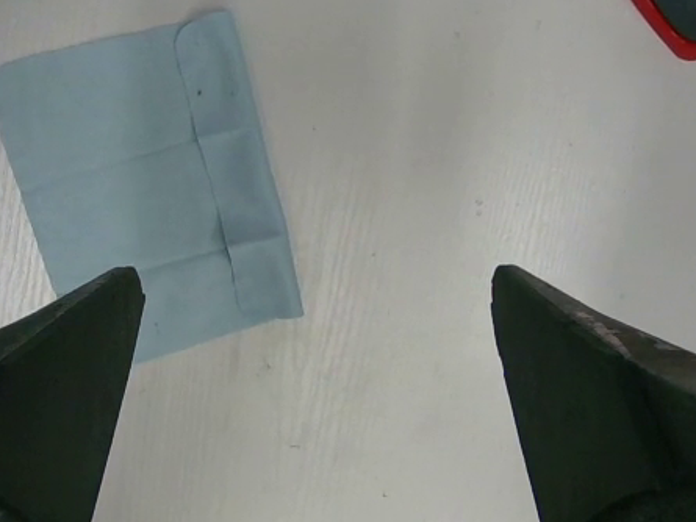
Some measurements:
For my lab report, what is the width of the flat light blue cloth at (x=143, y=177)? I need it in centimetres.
About 10.2 cm across.
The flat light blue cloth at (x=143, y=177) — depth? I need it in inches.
The flat light blue cloth at (x=143, y=177) sits about 10.2 in away.
